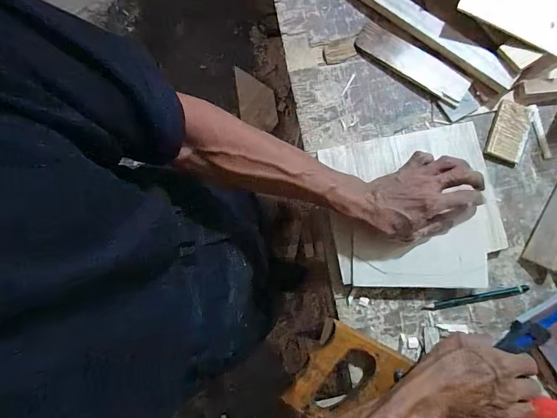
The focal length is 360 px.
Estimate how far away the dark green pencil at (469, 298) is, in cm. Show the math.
Opposite edges: (422, 308), (530, 288)
True span across the line of sight ~ 13.6 cm
Span in the image = sqrt((530 - 422)**2 + (308 - 288)**2) = 110 px
Depth = focal length * true span / span in the image = 360 * 13.6 / 110 = 44.5 cm
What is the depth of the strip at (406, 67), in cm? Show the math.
Opposite edges: (359, 31), (464, 95)
True span across the line of sight ~ 17.0 cm
Span in the image = sqrt((464 - 359)**2 + (95 - 31)**2) = 123 px
Depth = focal length * true span / span in the image = 360 * 17.0 / 123 = 49.8 cm
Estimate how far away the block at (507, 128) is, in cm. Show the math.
Opposite edges: (519, 103), (499, 161)
True span across the line of sight ~ 8.2 cm
Span in the image = sqrt((519 - 499)**2 + (161 - 103)**2) = 61 px
Depth = focal length * true span / span in the image = 360 * 8.2 / 61 = 48.4 cm
